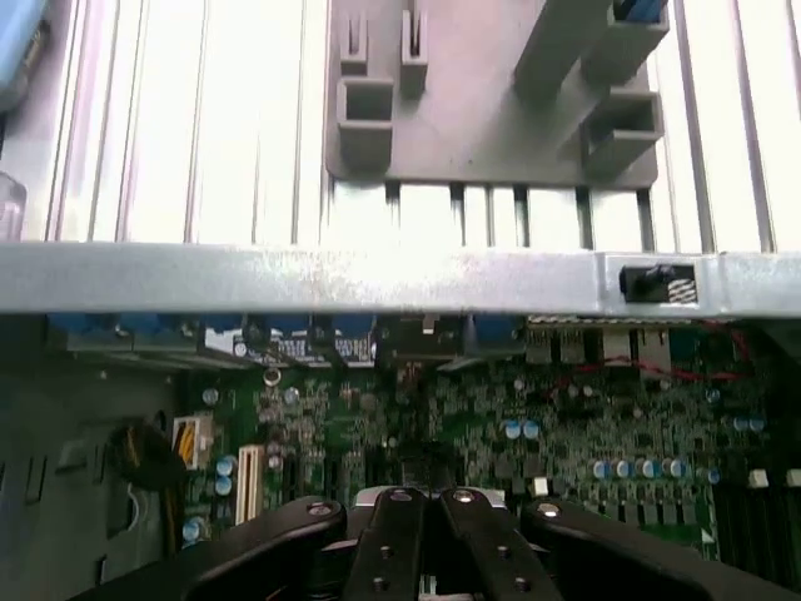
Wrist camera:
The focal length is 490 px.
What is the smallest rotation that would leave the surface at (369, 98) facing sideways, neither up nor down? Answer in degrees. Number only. 24
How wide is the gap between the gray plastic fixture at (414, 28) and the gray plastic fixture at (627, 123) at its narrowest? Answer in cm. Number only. 9.8
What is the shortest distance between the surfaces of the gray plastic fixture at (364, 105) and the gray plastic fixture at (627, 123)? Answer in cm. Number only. 11.5
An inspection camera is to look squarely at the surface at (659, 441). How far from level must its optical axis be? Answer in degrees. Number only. 89
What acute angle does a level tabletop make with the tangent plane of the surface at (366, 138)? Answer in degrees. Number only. 85
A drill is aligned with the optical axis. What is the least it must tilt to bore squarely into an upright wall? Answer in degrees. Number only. 78
